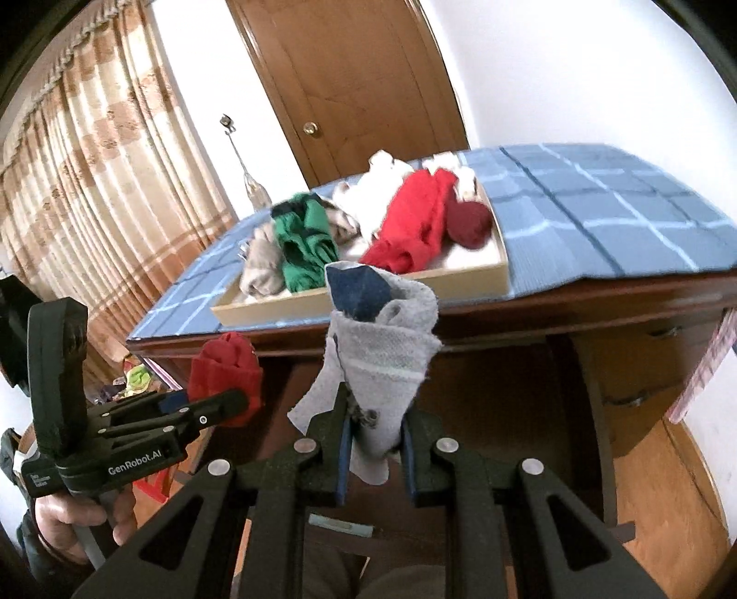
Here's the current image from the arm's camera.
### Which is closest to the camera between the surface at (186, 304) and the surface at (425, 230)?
The surface at (425, 230)

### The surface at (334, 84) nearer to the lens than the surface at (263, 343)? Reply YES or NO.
NO

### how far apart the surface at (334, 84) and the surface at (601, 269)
139.2 centimeters

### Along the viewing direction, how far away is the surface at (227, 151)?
110.7 centimeters

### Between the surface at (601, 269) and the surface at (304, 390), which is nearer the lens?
The surface at (601, 269)

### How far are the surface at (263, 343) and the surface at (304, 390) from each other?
12.6 centimeters

